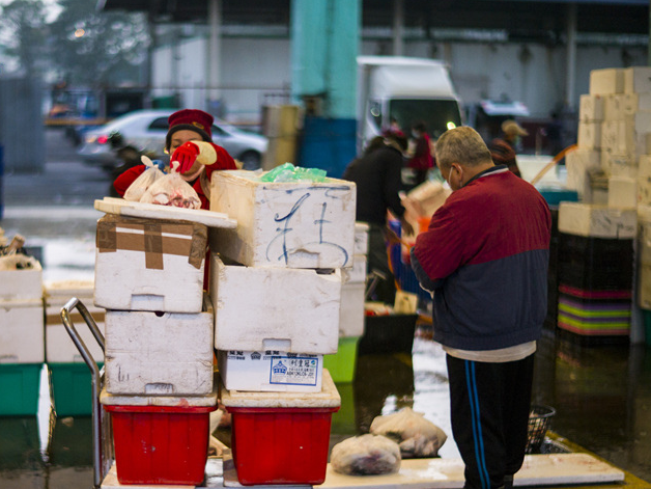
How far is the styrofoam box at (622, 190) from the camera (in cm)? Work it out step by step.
Edges: (622, 176), (622, 208)
Actual span ≈ 29.0 cm
Span in the image = 208 - 176 = 32 px
Focal length ≈ 1100 px
Distance from the camera = focal length * actual span / span in the image = 1100 * 29.0 / 32 = 996.9 cm
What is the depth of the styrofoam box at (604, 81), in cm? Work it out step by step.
Edges: (589, 81), (624, 81)
Actual span ≈ 32.3 cm
Span in the image = 624 - 589 = 35 px
Distance from the camera = focal length * actual span / span in the image = 1100 * 32.3 / 35 = 1015.1 cm
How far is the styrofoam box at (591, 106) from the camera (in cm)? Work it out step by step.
Edges: (591, 94), (591, 121)
Actual span ≈ 26.5 cm
Span in the image = 121 - 94 = 27 px
Distance from the camera = focal length * actual span / span in the image = 1100 * 26.5 / 27 = 1079.6 cm
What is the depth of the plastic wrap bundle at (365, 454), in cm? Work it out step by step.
Edges: (330, 454), (401, 454)
Actual span ≈ 39.2 cm
Span in the image = 401 - 330 = 71 px
Distance from the camera = focal length * actual span / span in the image = 1100 * 39.2 / 71 = 607.3 cm
